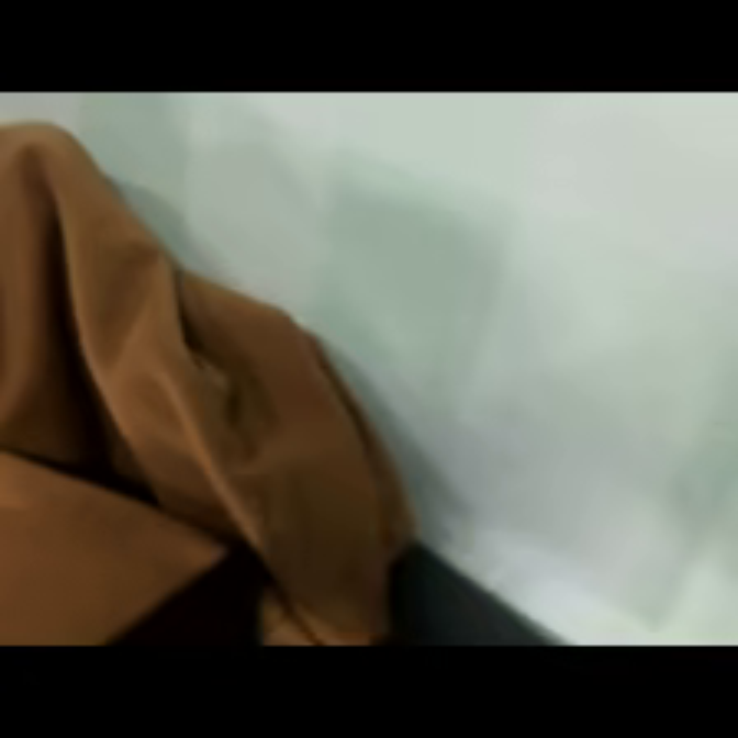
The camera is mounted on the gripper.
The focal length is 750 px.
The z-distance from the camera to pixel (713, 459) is 12.3 cm.
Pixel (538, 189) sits 12.5 cm from the camera.
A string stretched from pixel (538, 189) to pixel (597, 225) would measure 1.2 cm.
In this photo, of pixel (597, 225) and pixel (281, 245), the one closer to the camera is pixel (597, 225).
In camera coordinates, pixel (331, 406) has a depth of 16.4 cm.
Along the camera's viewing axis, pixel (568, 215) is 12.3 cm out.
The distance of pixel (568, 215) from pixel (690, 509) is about 5.4 cm.
